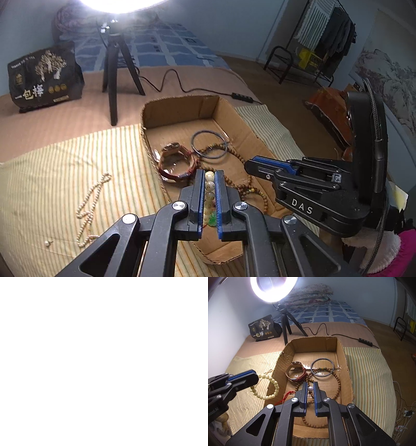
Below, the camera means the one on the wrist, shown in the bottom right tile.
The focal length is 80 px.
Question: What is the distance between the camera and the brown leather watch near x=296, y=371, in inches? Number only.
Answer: 9.9

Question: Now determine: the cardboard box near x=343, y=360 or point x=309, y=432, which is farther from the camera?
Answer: cardboard box near x=343, y=360

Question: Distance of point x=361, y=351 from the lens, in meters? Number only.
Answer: 0.256

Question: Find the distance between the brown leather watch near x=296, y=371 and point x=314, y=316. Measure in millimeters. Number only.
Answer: 547

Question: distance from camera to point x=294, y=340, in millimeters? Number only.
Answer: 263

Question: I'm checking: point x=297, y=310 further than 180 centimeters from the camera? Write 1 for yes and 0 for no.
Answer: 0

